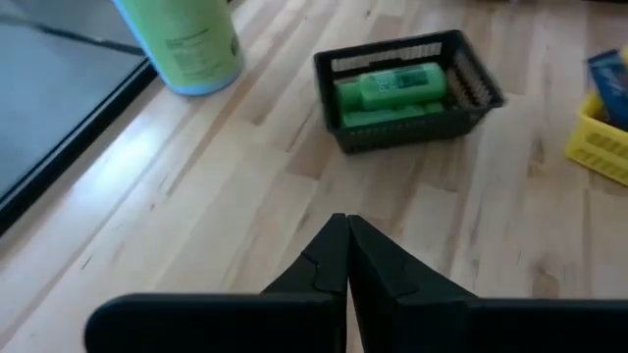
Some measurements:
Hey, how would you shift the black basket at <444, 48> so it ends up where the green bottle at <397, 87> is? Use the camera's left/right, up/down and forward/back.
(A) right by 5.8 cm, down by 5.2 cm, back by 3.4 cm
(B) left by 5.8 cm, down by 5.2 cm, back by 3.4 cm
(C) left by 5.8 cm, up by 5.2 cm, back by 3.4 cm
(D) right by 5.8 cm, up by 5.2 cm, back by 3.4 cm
B
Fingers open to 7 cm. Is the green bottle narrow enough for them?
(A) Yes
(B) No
A
